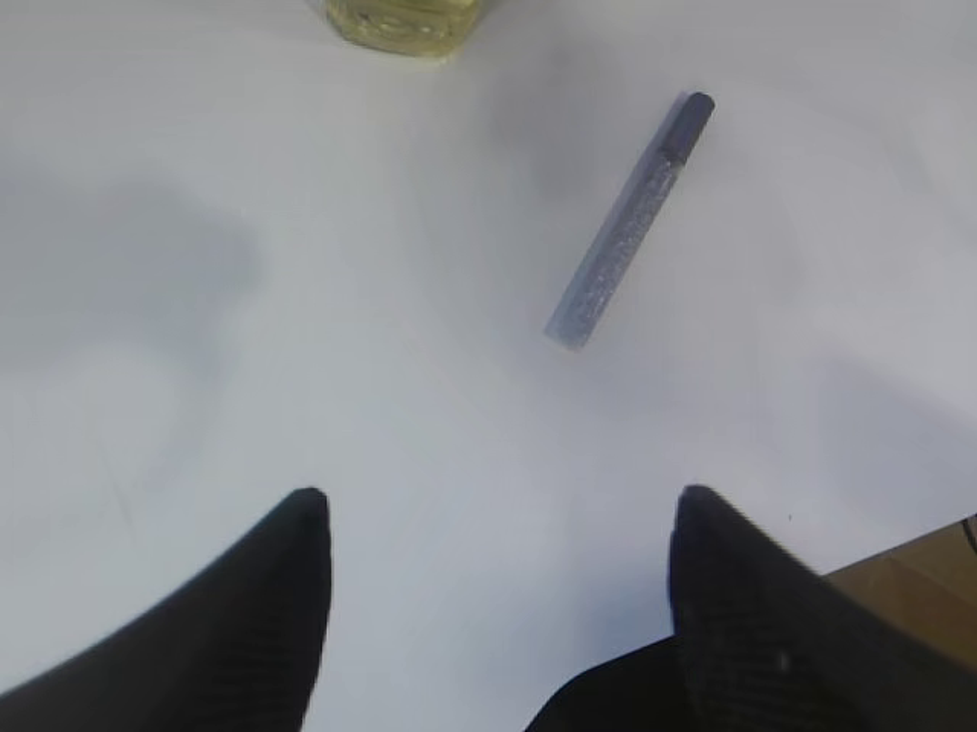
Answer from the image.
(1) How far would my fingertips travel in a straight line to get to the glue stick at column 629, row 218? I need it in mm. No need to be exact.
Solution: about 242 millimeters
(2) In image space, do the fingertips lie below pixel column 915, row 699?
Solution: no
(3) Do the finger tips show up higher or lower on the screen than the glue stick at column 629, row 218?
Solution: lower
